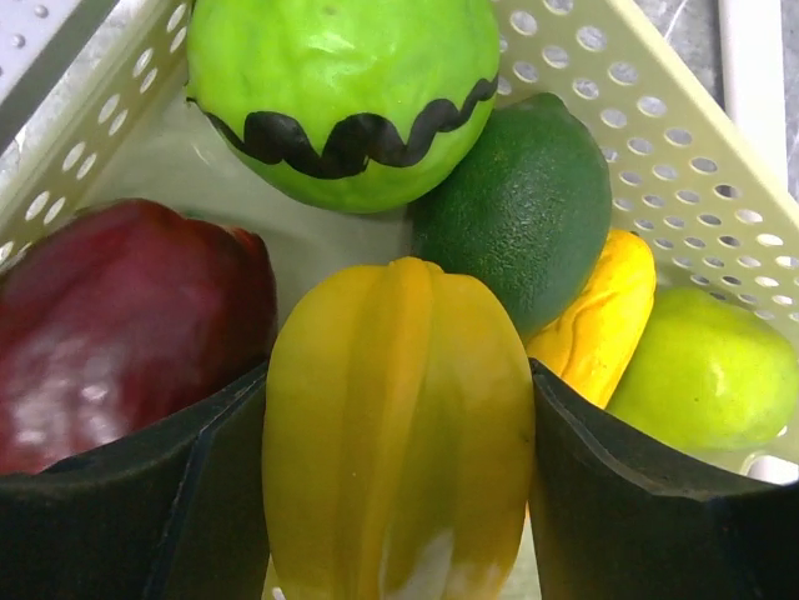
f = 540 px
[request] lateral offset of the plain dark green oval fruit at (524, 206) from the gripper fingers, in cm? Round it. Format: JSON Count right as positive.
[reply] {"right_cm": 3}
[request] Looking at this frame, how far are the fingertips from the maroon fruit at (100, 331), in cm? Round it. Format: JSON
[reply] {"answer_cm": 7}
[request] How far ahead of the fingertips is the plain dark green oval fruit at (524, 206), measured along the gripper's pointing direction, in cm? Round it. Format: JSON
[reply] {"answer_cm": 4}
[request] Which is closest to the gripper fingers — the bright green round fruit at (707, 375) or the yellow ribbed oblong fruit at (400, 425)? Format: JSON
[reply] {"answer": "yellow ribbed oblong fruit"}
